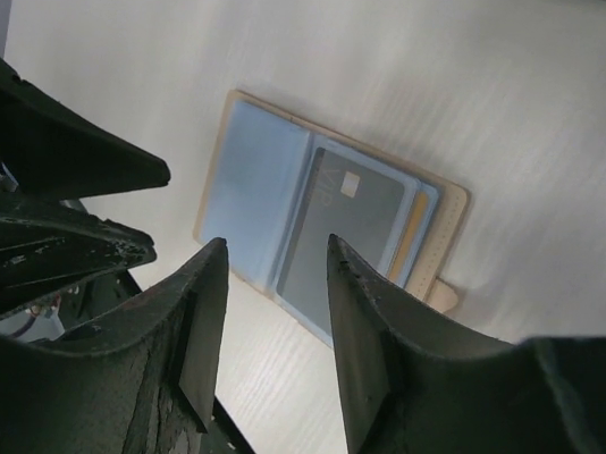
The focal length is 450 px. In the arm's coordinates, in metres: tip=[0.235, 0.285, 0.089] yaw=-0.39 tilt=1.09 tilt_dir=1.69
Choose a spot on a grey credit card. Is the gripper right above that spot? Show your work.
Grey credit card: at (351, 200)
Spot straight below the gripper: (384, 233)
Error right in the picture ~ -0.018 m
Error up in the picture ~ 0.015 m
Picture right, in the arm's axes = (cos(yaw), sin(yaw)) = (cos(-0.39), sin(-0.39)) = (0.925, -0.380)
Picture up, in the arm's axes = (-sin(yaw), cos(yaw)) = (0.380, 0.925)
Move = error right * picture right + error up * picture up = -0.018 * (0.925, -0.380) + 0.015 * (0.380, 0.925) = (-0.011, 0.021) m
New position = tip + move = (0.235, 0.285) + (-0.011, 0.021) = (0.224, 0.306) m
Distance to move = sqrt((-0.011)**2 + 0.021**2) = 0.024 m
Lined up (within 0.02 m)? 0.024 >= 0.02, so no
